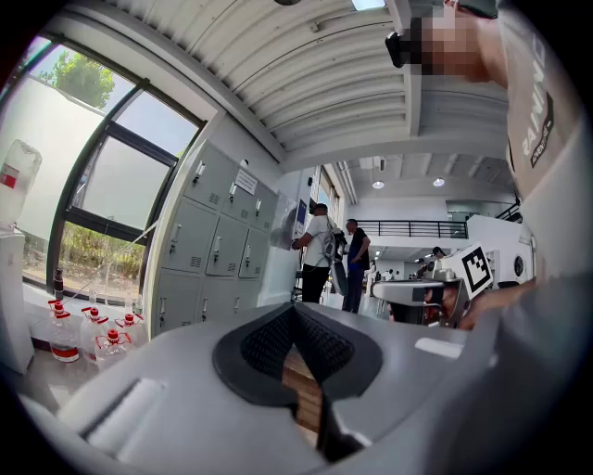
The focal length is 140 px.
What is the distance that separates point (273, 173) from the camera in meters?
2.14

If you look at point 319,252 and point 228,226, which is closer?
point 228,226

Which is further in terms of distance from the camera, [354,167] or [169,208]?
[354,167]

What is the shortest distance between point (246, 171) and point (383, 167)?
5591 millimetres

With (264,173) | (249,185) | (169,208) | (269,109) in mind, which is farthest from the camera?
(264,173)

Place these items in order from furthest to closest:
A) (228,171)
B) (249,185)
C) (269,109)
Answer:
(269,109) > (249,185) > (228,171)

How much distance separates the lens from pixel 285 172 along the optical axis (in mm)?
2367

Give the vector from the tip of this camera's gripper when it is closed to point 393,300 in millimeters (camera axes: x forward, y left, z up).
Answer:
(53, -131, -37)

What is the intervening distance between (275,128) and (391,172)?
17.918ft

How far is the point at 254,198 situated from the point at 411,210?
22.946ft

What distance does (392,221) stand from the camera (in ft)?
18.45

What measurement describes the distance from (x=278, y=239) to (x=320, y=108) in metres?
1.71

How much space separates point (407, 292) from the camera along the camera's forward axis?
0.15m

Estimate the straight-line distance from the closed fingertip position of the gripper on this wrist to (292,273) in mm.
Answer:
1632

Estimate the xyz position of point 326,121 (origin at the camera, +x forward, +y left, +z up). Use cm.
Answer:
(153.5, -42.3, 154.0)

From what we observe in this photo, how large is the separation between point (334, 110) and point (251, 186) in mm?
1447

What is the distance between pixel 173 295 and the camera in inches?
25.93

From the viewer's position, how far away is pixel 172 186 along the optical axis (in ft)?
3.34

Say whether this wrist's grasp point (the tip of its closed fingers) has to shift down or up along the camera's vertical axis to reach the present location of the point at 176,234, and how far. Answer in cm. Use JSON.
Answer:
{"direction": "up", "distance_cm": 6.5}

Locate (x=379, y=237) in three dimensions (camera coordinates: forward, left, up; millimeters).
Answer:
(5973, -3957, -41)

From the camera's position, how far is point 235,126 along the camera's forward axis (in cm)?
144.0

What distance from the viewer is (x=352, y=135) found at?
1599mm

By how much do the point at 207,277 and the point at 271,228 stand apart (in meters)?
0.79

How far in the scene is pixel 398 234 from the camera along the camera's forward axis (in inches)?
218.77

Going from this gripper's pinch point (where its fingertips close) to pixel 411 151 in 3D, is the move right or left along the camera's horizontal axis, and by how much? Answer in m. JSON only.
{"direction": "right", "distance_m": 1.493}

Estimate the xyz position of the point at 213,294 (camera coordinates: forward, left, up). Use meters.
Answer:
(0.899, 0.597, -0.429)
